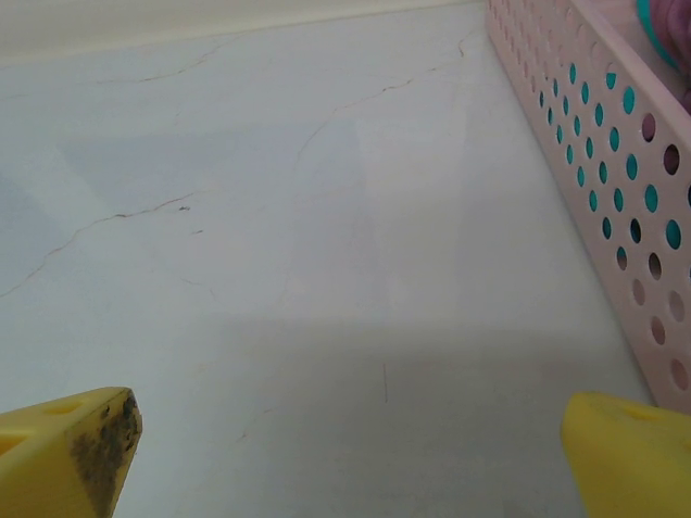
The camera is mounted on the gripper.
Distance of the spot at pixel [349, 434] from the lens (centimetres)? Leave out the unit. 15.5
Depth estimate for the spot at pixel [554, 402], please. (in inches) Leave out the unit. 5.9
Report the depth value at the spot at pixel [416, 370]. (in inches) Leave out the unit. 6.5
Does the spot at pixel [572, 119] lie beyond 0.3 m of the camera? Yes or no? No
